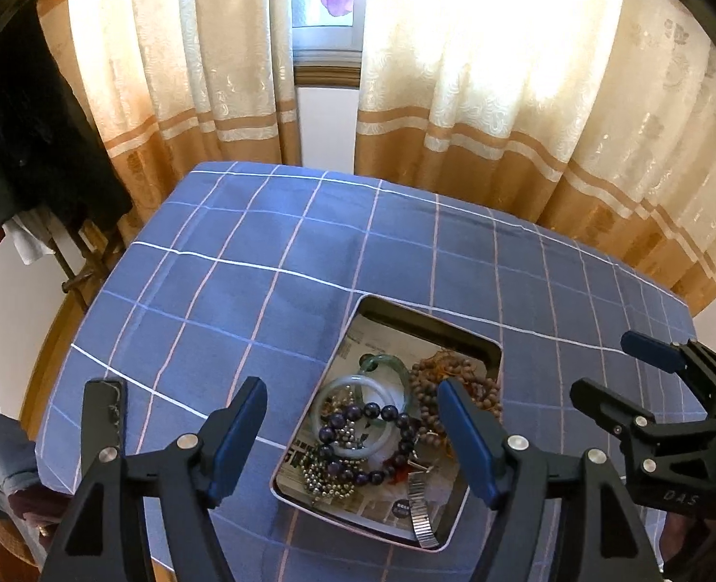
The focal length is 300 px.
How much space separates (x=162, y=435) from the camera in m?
0.22

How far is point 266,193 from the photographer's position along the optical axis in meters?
0.42

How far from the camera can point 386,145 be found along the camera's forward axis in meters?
0.70

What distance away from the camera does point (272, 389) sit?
0.27m

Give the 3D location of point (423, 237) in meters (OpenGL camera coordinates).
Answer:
(0.088, 0.071, -0.386)

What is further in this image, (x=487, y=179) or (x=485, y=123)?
(x=487, y=179)

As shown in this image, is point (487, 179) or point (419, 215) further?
point (487, 179)

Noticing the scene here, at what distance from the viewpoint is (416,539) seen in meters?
0.18

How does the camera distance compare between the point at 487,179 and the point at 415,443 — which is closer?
the point at 415,443

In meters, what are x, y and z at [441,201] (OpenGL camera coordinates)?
(0.128, 0.137, -0.427)

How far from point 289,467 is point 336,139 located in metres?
0.83

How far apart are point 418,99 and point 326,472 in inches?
30.49

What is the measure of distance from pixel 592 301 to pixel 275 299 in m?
0.45

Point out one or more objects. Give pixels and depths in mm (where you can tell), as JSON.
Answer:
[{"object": "blue checked tablecloth", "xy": [276, 261], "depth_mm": 349}, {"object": "pink rectangular tin", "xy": [446, 532], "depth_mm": 173}, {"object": "dark purple bead bracelet", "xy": [377, 413]}, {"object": "green jade ring", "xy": [387, 363]}, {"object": "pale jade bangle", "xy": [348, 387]}, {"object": "silver bead chain", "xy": [324, 479]}]

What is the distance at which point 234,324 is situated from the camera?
0.30 meters

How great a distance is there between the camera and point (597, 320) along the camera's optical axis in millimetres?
334

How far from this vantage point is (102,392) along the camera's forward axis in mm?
231

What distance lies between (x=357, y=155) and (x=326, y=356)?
0.60 meters
